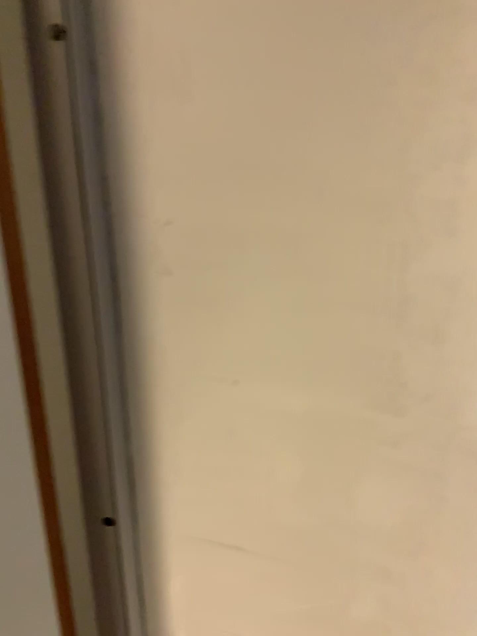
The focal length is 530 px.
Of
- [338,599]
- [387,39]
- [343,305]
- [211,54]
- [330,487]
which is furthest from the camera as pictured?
[338,599]

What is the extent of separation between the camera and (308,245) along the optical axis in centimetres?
54

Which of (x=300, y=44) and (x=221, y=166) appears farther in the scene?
(x=221, y=166)

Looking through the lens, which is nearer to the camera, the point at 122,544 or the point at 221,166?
the point at 221,166

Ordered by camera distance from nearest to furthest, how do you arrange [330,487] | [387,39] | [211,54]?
[387,39]
[211,54]
[330,487]

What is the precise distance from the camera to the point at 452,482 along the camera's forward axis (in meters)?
0.58

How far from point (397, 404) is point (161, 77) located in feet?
1.36

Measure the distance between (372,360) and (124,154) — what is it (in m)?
0.34

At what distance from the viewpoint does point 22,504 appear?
0.56 metres

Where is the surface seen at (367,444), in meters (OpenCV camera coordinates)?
(0.14, 0.15, 0.59)

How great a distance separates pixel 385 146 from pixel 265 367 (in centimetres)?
26

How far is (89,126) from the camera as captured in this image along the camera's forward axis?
516 mm

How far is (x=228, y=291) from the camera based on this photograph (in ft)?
1.86

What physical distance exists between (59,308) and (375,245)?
0.34m

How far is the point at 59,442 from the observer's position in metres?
0.84

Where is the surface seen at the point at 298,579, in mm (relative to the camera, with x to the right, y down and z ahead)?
(76, 336, 662)

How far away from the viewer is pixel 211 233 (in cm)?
55

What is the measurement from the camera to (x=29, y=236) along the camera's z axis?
728mm

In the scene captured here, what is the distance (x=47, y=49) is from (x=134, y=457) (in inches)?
17.8

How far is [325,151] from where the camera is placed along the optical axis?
1.66 ft

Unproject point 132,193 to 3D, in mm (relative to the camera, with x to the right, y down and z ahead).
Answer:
(-110, -122, 549)

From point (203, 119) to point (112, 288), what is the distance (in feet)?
0.66

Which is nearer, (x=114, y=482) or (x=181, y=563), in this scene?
(x=114, y=482)
